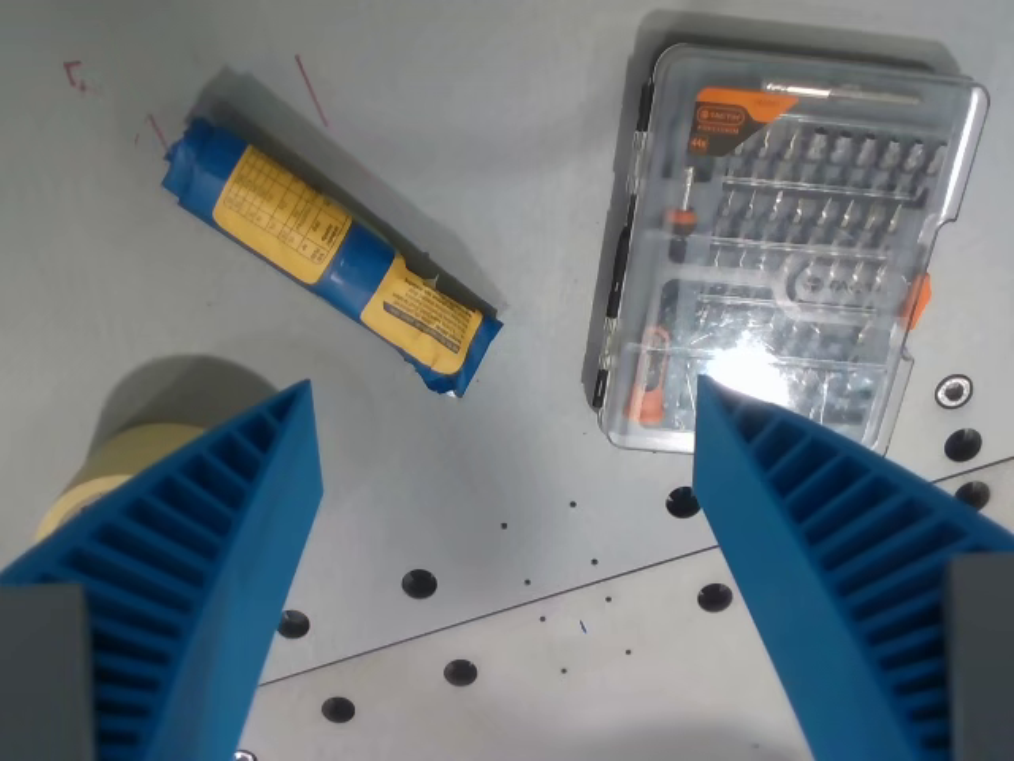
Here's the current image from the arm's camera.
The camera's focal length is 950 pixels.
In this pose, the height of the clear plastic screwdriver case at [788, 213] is 2 cm.
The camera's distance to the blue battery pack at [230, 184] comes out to 37 cm.
